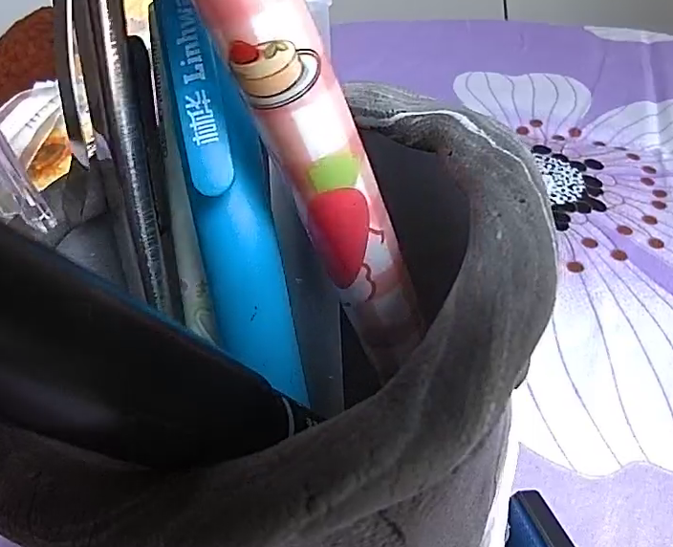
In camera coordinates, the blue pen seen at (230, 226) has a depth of 6.9 cm.
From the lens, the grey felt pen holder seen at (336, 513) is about 4.7 cm away.
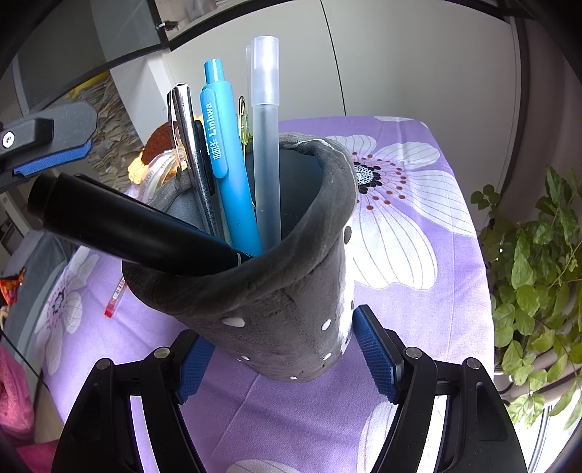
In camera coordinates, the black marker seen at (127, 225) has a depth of 3.7 cm.
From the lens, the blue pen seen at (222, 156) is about 6.0 cm away.
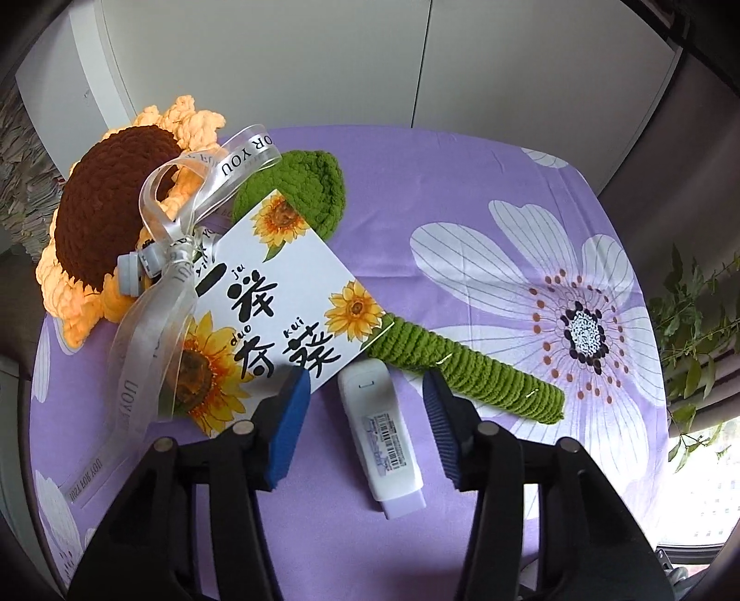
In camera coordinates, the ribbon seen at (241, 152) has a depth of 13.2 cm.
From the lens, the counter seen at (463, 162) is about 21.9 cm away.
